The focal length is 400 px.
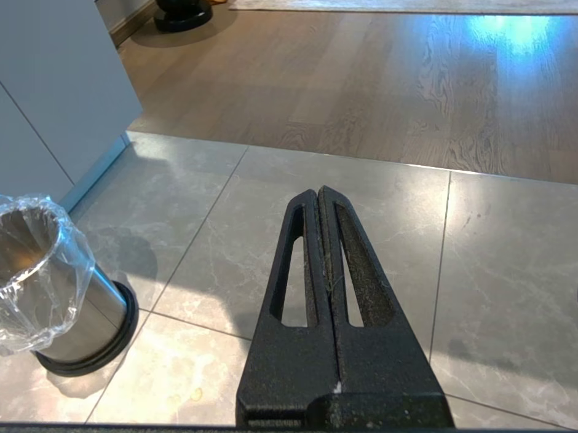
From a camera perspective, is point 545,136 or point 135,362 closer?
point 135,362

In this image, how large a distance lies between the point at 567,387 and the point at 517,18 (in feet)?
4.73

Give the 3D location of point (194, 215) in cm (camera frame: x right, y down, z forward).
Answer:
(-24.9, 0.0, 104.3)

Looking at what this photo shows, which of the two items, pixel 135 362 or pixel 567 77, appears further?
pixel 567 77

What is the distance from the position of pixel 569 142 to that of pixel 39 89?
134.4cm

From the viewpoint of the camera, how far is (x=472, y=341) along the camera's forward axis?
0.74 meters

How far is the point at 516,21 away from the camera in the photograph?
5.005ft

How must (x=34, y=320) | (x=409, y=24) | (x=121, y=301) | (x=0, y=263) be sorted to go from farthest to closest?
(x=409, y=24)
(x=121, y=301)
(x=0, y=263)
(x=34, y=320)

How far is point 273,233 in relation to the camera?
3.198ft

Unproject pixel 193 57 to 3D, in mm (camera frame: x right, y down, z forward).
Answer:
(-388, -652, 1613)

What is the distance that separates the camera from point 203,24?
71.63 inches

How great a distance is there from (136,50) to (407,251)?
4.954 feet

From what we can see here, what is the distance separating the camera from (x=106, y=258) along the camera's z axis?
98.0 cm

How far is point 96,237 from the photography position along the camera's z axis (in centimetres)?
102.3

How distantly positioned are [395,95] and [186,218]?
0.79 metres

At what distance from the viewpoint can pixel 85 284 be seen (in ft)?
2.30

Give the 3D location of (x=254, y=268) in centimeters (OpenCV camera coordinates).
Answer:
(-8.0, 12.3, 91.9)

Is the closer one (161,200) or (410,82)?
(161,200)

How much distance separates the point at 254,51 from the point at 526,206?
3.771 feet

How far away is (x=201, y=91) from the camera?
4.707 feet

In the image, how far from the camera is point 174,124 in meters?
1.32

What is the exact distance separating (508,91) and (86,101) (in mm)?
1245

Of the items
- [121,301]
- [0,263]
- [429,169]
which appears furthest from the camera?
[429,169]
